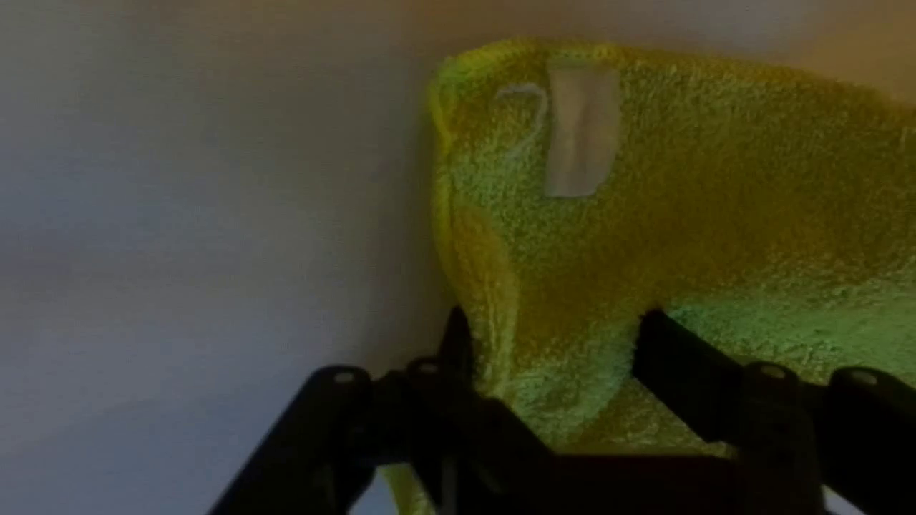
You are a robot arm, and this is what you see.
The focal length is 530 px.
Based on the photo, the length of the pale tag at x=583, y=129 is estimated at 40mm.
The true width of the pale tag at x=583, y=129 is 21mm.
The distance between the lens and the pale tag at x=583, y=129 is 160mm.
